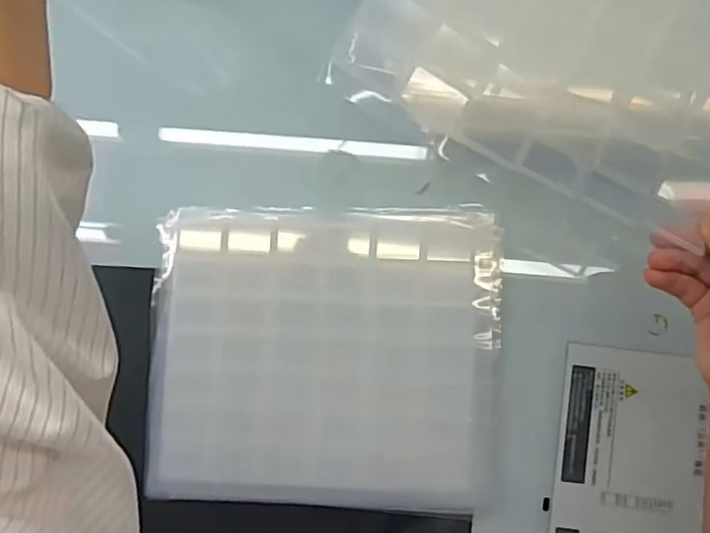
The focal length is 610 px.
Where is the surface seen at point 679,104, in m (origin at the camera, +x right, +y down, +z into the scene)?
(0.210, -0.105, 0.359)

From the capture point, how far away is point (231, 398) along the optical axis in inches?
21.03

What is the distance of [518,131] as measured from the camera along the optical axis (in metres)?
0.36

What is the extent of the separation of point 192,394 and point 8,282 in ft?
0.90

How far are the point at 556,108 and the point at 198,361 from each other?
1.163 feet

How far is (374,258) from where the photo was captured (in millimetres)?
513

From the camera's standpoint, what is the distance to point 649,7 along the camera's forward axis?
14.71 inches

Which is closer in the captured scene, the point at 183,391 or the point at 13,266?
the point at 13,266

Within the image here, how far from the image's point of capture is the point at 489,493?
19.25 inches

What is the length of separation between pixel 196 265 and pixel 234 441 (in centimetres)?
15.1

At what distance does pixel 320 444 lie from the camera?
1.686 feet

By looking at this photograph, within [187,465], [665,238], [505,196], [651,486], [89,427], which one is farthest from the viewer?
[505,196]

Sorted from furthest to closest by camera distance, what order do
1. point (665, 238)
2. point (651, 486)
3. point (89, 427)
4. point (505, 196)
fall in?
point (505, 196) → point (651, 486) → point (665, 238) → point (89, 427)

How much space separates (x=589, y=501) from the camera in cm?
47.3

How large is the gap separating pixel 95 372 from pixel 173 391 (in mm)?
250

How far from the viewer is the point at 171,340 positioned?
55.3cm

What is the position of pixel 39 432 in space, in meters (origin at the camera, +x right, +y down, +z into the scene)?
(-0.119, 0.066, 0.269)

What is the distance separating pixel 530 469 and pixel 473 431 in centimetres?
6.8

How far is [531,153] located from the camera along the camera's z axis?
1.192 ft

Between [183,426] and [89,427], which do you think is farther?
[183,426]

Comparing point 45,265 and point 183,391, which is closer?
point 45,265

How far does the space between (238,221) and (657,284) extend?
35.2cm

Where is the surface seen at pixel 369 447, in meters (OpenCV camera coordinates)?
(0.017, 0.149, 0.503)
